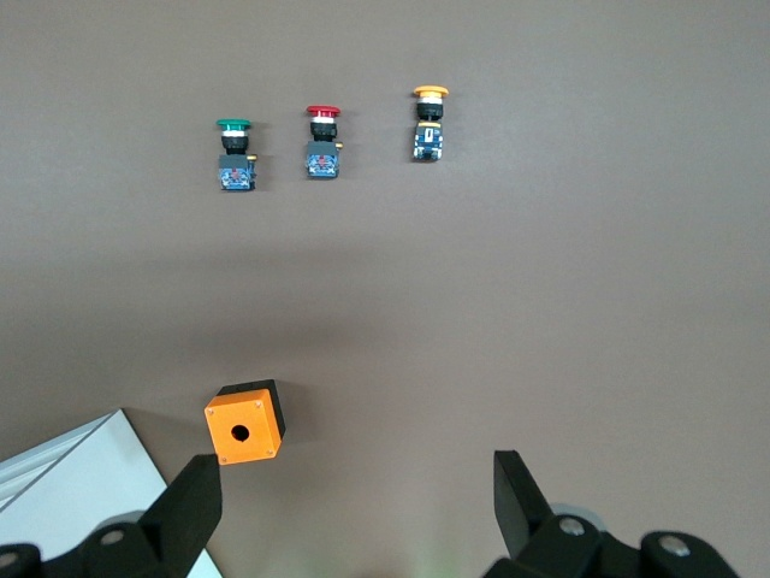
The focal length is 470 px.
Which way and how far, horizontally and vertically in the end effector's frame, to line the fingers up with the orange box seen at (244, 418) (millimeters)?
Shift 156 mm left and 137 mm down.
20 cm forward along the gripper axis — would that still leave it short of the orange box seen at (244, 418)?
Yes
